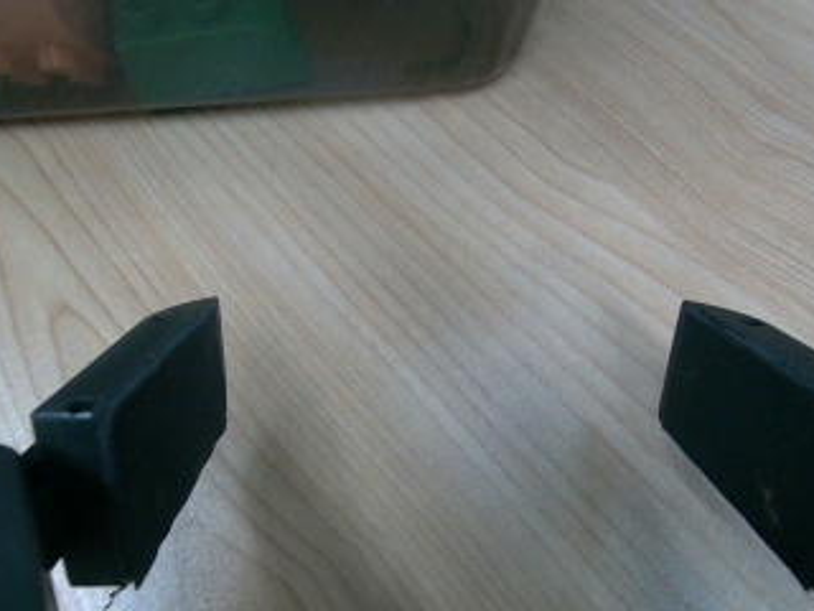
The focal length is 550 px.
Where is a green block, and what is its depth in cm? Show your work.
Location: (204, 49)
Edges: (118, 53), (303, 53)
Apparent size = 303 - 118 = 185 px
True size: about 4.6 cm
Depth = focal length * true size / apparent size = 550 * 4.6 / 185 = 13.7 cm
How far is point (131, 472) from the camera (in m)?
0.064
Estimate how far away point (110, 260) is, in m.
0.131
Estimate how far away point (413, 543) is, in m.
0.101
